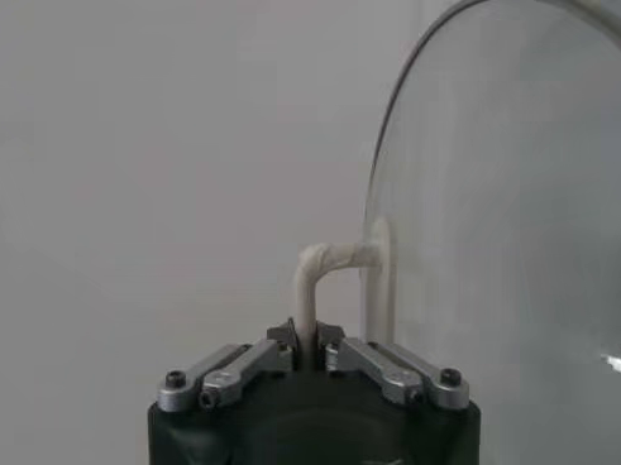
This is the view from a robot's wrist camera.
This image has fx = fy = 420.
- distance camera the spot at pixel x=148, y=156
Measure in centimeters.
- 44.6 centimeters.
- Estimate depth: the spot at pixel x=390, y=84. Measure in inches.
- 19.0 inches.
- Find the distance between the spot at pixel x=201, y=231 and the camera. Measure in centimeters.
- 47.2 centimeters.
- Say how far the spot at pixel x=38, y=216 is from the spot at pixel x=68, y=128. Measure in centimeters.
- 10.1 centimeters.
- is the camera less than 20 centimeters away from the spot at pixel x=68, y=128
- No.
